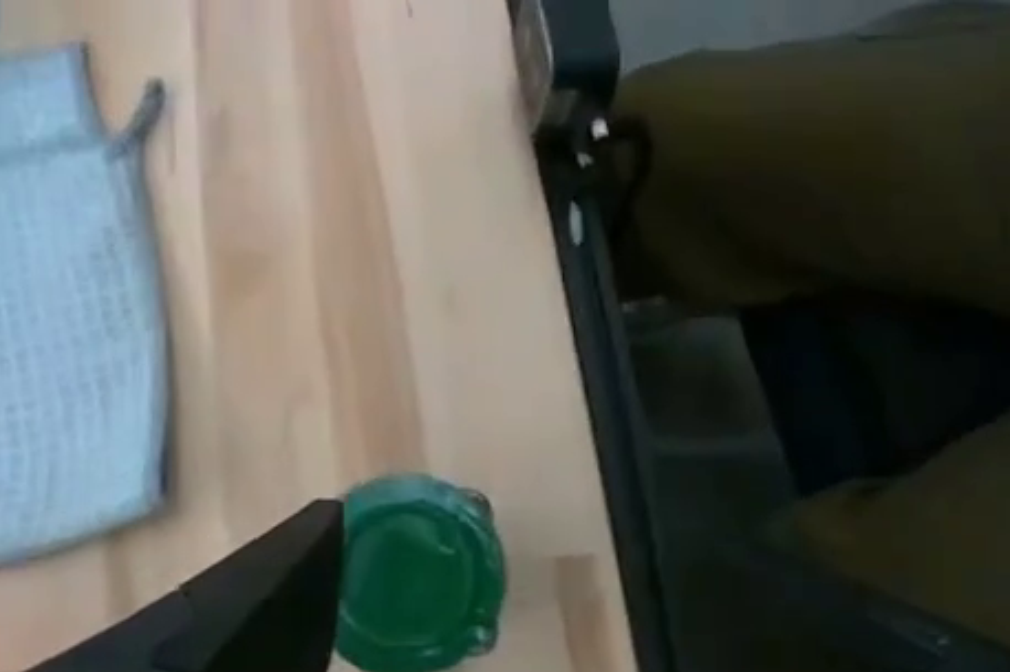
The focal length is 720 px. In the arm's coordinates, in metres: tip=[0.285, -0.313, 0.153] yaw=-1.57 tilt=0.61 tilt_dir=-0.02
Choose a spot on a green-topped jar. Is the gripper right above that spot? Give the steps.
Green-topped jar: at (415, 578)
Going straight down, the gripper lands at: (482, 548)
Offset right in the picture ≈ -0.014 m
Offset up in the picture ≈ -0.006 m
Picture right, in the arm's axes = (cos(yaw), sin(yaw)) = (cos(-1.57), sin(-1.57)) = (0.001, -1.000)
Picture up, in the arm's axes = (-sin(yaw), cos(yaw)) = (1.000, 0.001)
Move = offset right * picture right + offset up * picture up = -0.014 * (0.001, -1.000) + (-0.006) * (1.000, 0.001) = (-0.006, 0.014) m
New position = tip + move = (0.285, -0.313) + (-0.006, 0.014) = (0.279, -0.299) m
Length of the move = sqrt((-0.006)^2 + 0.014^2) = 0.015 m
Lined up (within 0.02 m)? 0.015 < 0.02, so yes
